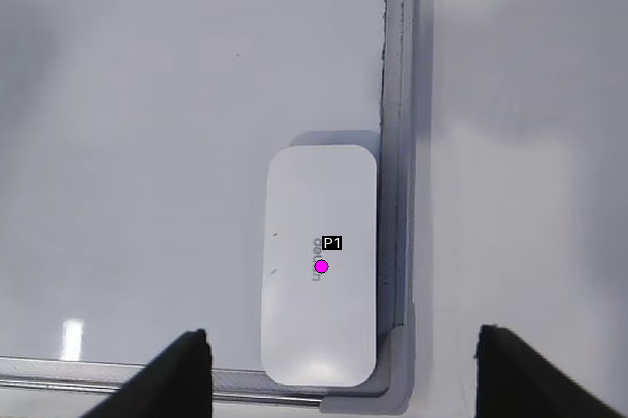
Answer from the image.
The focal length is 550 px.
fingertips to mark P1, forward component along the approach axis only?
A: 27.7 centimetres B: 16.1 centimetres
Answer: B
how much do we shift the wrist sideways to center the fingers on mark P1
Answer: Left 0.7 centimetres.
